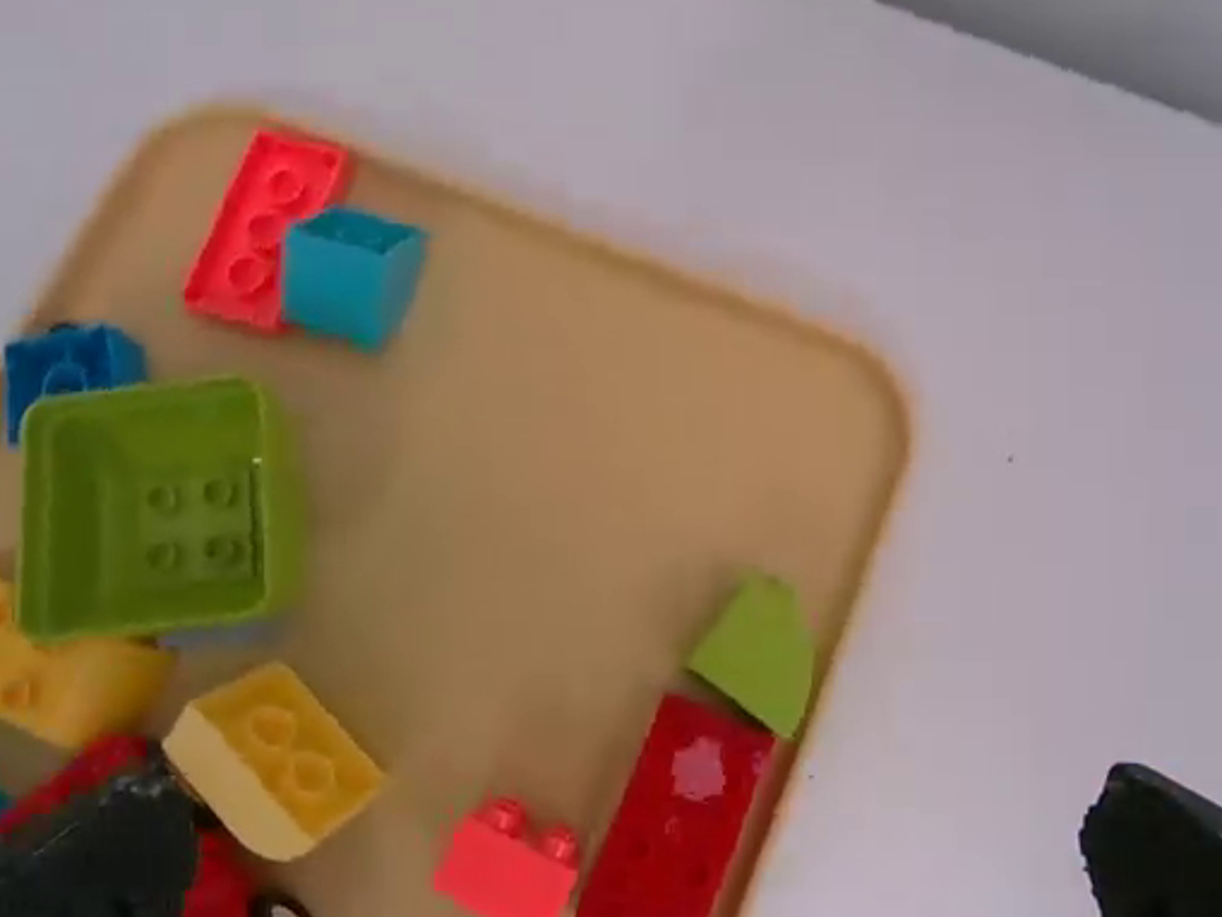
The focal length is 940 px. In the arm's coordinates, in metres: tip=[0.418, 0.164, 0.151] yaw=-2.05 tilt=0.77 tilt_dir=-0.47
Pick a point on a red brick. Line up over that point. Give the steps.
Red brick: at (675, 836)
Spot straight below the gripper: (638, 795)
Offset right in the image ≈ 0.010 m
Offset up in the image ≈ -0.010 m
Image right, in the arm's axes = (cos(yaw), sin(yaw)) = (cos(-2.05), sin(-2.05)) = (-0.461, -0.887)
Image up, in the arm's axes = (-sin(yaw), cos(yaw)) = (0.887, -0.461)
Move = offset right × image right + offset up × image up = 0.010 × (-0.461, -0.887) + (-0.010) × (0.887, -0.461) = (-0.013, -0.004) m
Goal = tip + move = (0.418, 0.164) + (-0.013, -0.004) = (0.405, 0.160) m
Length of the move = √((-0.013)² + (-0.004)²) = 0.014 m
Lined up already (within 0.02 m)? 0.014 < 0.02, so yes
